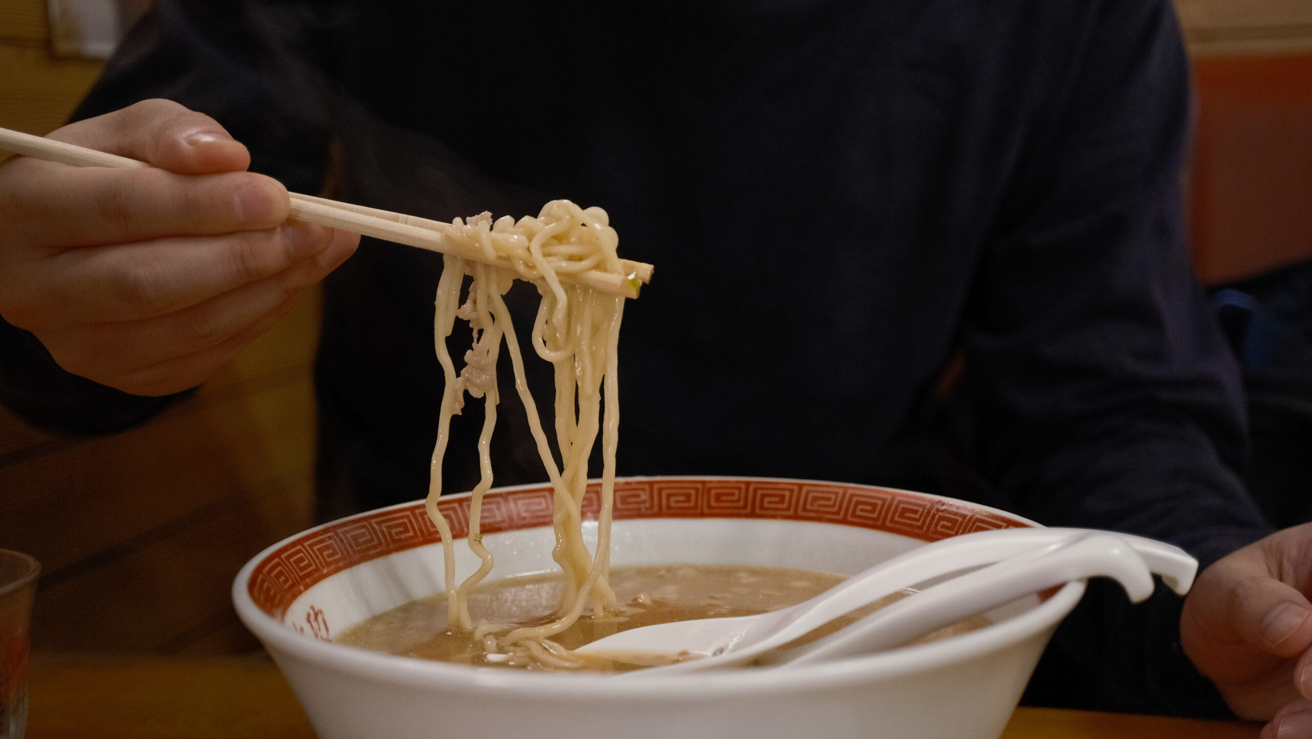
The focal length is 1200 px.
depth of the white ceramic spoon near (865, 592) = 293 mm.
